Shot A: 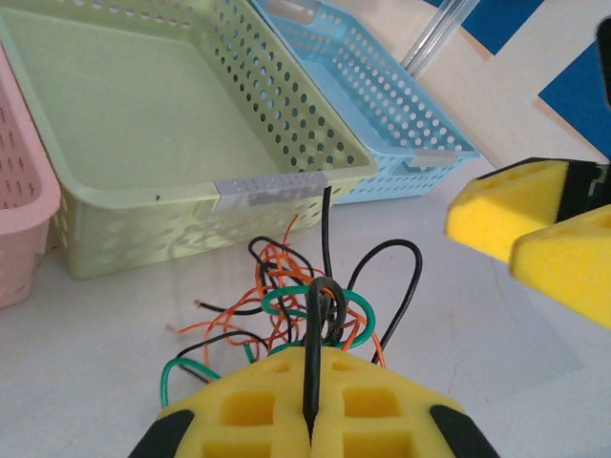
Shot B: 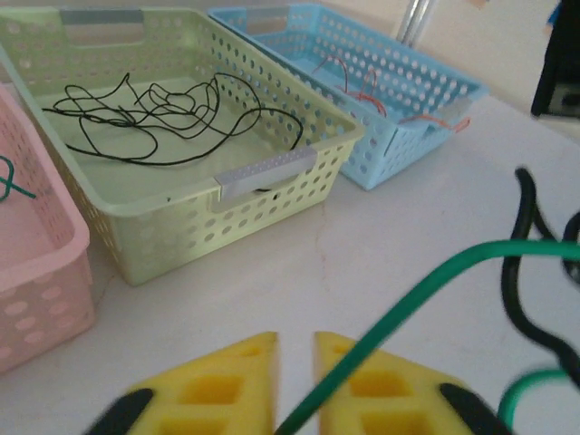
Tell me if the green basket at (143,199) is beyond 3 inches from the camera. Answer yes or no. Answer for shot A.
Yes
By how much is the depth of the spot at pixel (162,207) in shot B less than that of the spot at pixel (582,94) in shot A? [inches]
16.4 inches
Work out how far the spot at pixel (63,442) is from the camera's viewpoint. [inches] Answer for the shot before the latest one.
Approximately 6.4 inches
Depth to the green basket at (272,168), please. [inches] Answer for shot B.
Approximately 8.9 inches
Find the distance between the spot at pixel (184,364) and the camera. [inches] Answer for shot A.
Approximately 8.2 inches
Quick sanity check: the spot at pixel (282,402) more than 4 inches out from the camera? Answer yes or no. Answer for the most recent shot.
Yes
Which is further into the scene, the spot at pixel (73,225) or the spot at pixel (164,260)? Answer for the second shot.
The spot at pixel (164,260)
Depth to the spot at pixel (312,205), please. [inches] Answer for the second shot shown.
Approximately 12.9 inches
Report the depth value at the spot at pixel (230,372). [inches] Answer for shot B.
Approximately 2.8 inches
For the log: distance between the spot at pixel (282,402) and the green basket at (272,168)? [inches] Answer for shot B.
Approximately 5.5 inches
